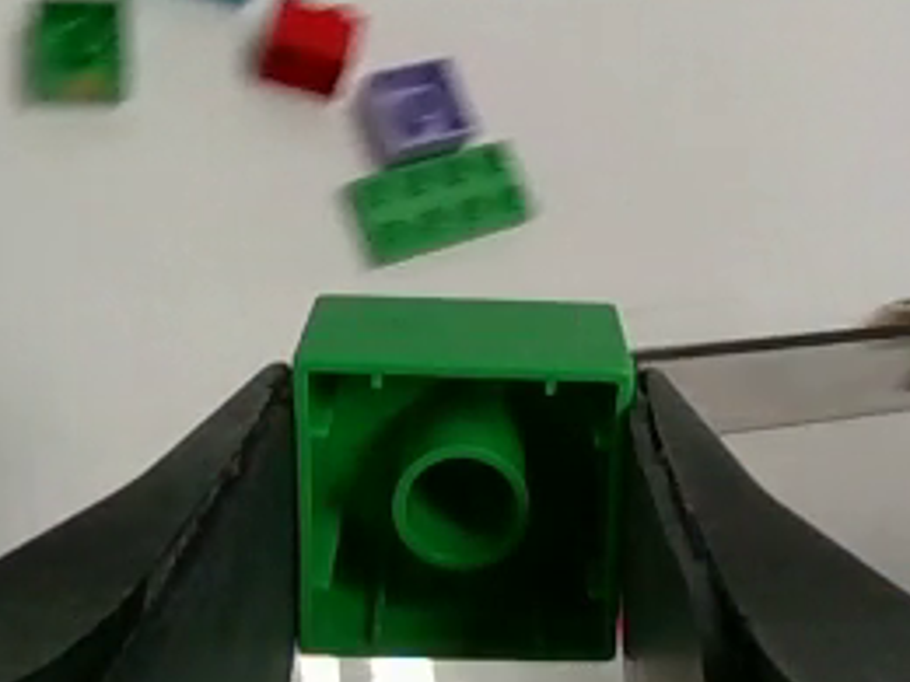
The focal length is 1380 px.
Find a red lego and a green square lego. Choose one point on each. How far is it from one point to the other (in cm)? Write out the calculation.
Red lego: at (309, 36), depth: about 48.5 cm
Green square lego: at (78, 36), depth: about 47.5 cm
Offset in the image plane: about 7.9 cm
Depth offset = 48.5 - 47.5 = 1.0 cm
Distance = sqrt(offset in the image plane^2 + depth offset^2) = sqrt(7.9^2 + 1.0^2) = 8.0 cm
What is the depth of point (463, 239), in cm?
50.3
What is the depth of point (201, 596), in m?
0.09
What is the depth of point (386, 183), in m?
0.49
